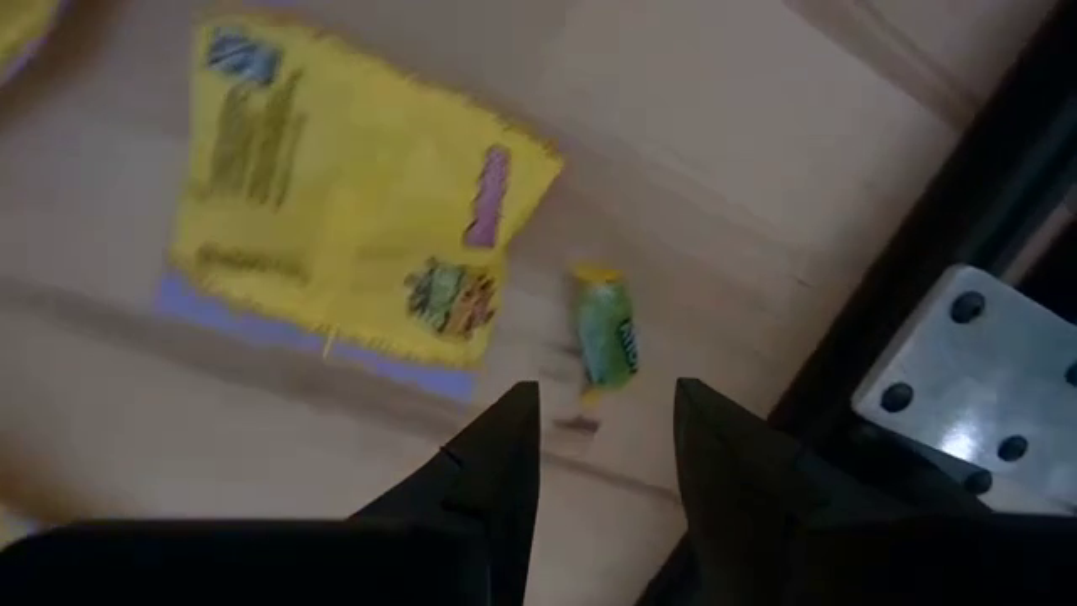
required jaw opening for the yellow Sour Patch packet at (367,184)	7.3 cm
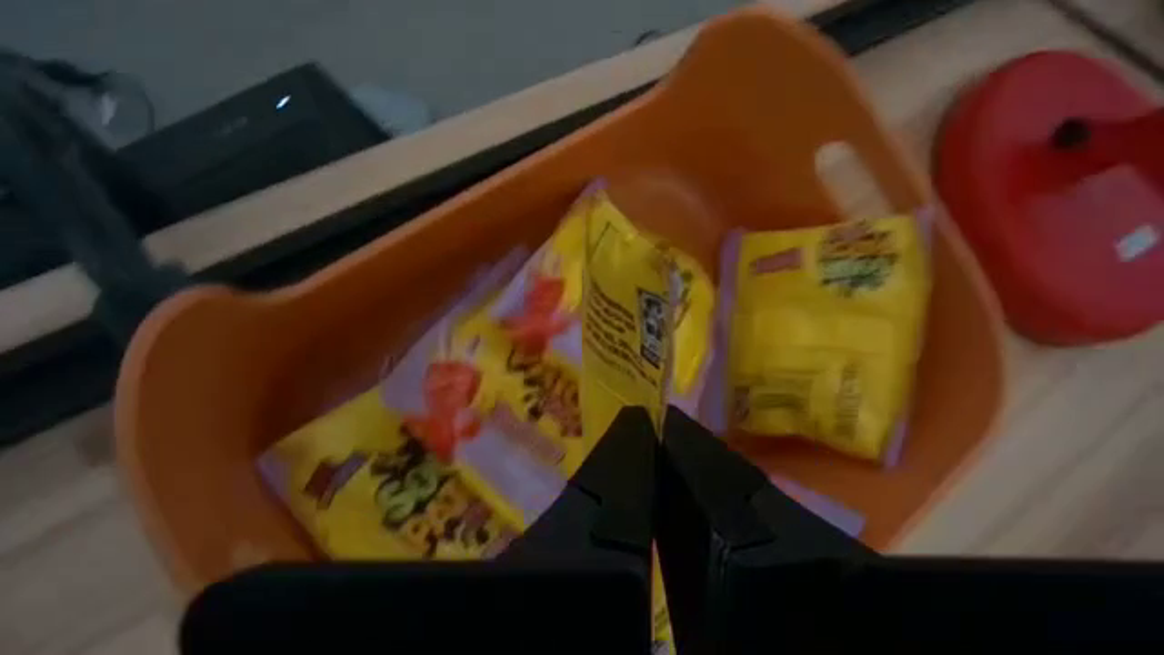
required jaw opening for the yellow candy packet at (822,284)	6.3 cm
